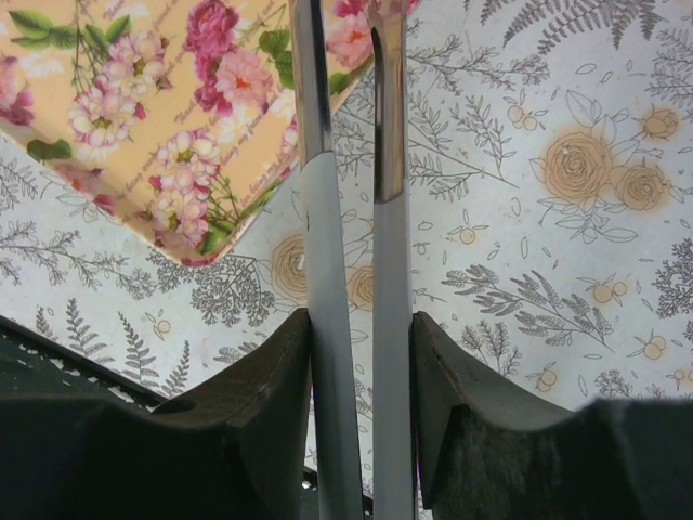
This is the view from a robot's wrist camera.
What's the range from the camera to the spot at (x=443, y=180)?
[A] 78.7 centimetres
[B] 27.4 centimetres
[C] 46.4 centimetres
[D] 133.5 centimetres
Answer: B
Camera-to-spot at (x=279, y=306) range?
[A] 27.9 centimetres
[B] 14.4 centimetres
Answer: A
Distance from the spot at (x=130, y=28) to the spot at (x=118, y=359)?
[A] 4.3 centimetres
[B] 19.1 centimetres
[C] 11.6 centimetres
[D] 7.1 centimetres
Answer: B
